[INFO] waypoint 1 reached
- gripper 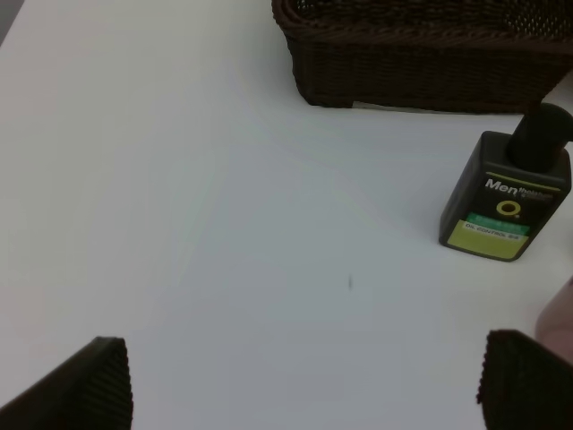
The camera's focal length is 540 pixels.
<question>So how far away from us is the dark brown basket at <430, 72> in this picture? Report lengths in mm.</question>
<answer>509</answer>
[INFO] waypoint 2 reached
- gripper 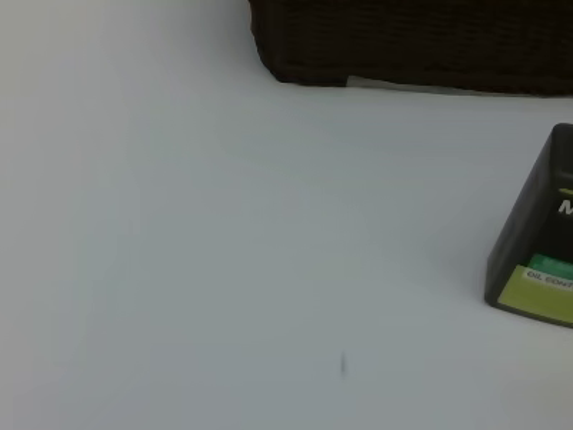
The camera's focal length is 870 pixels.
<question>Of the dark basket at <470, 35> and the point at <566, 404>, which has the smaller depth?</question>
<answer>point at <566, 404></answer>
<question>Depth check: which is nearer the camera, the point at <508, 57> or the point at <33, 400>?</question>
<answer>point at <33, 400></answer>
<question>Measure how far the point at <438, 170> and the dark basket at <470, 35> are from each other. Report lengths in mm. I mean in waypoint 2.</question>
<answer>81</answer>
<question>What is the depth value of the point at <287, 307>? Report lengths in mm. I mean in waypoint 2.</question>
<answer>459</answer>
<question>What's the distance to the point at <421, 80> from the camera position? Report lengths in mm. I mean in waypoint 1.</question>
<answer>520</answer>
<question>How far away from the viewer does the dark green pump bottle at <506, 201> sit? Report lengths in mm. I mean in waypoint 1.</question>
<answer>404</answer>
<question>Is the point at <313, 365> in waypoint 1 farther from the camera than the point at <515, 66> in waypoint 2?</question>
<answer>No.</answer>
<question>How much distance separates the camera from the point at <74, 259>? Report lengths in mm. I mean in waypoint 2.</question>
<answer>465</answer>
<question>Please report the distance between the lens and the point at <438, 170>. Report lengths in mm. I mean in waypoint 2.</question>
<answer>540</answer>
